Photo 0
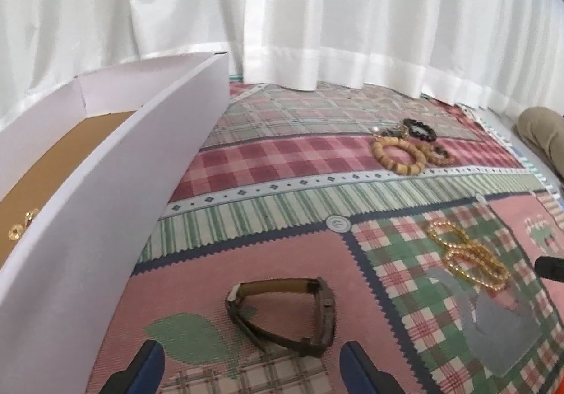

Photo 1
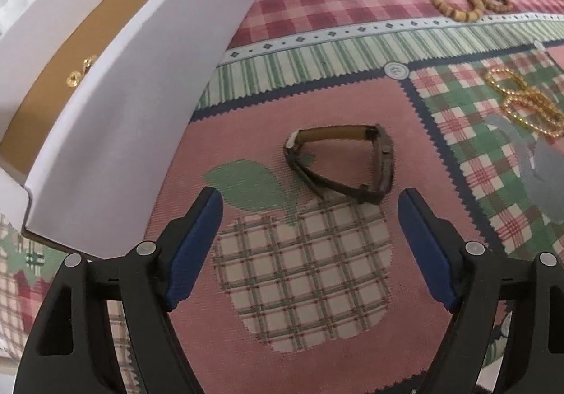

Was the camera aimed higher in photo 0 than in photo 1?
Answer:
yes
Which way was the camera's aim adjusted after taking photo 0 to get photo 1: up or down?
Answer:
down
